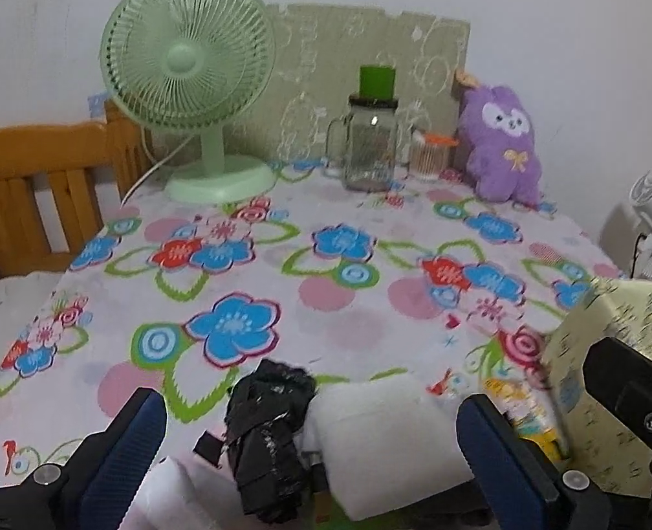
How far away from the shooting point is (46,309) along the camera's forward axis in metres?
0.333

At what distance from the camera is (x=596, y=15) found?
53.8 centimetres

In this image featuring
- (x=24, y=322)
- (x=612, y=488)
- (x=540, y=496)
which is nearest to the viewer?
(x=540, y=496)

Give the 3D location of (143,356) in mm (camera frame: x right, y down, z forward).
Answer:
(-149, 74, 295)

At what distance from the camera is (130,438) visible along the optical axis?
8.3 cm

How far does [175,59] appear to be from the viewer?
15.11 inches

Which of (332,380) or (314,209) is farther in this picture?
(314,209)

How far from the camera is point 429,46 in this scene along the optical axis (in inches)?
23.56

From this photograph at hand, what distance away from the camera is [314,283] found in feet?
1.277

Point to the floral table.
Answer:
(242, 278)

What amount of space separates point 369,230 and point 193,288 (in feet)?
0.737

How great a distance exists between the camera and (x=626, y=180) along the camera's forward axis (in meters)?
0.731

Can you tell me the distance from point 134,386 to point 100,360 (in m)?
0.047

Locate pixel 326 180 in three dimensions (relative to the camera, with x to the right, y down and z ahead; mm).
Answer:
(1, -135, 627)

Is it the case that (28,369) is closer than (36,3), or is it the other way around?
(28,369)

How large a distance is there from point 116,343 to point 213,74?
1.027ft

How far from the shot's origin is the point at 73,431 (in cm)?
22.6

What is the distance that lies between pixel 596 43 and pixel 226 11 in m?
0.701
